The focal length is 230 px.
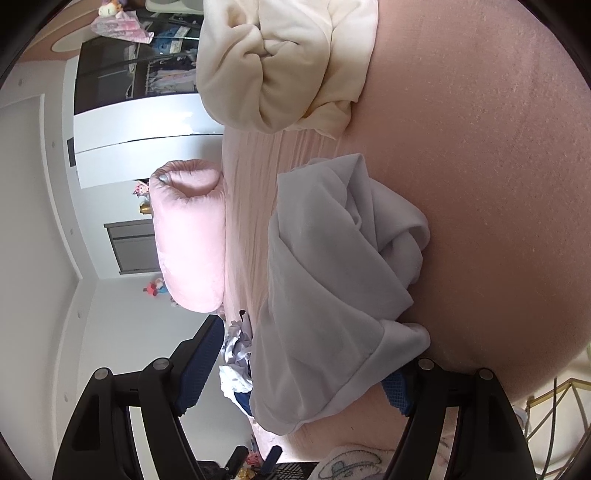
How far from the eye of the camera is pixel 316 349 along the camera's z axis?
8.0 centimetres

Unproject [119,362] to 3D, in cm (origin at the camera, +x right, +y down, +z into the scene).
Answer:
(-197.6, 118.0, 178.5)

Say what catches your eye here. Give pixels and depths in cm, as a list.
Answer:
- cream garment (281, 63): 8.3 cm

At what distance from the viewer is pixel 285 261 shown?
0.08 m

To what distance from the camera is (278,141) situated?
24.9 centimetres

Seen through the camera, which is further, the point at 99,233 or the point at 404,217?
the point at 99,233

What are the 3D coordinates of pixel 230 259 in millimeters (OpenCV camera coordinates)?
(-259, 9, 886)

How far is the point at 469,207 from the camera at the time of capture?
2.41 inches

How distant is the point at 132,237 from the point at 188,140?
1674 millimetres

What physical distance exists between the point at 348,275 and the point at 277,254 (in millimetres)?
30

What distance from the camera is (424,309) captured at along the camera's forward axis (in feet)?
0.28

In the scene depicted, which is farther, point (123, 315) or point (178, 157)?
point (123, 315)

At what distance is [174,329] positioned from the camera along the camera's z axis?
7.826ft

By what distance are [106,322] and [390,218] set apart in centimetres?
331.3

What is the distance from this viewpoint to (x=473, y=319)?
0.202ft

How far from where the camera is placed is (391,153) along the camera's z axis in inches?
3.66

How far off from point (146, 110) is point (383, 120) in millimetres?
2188
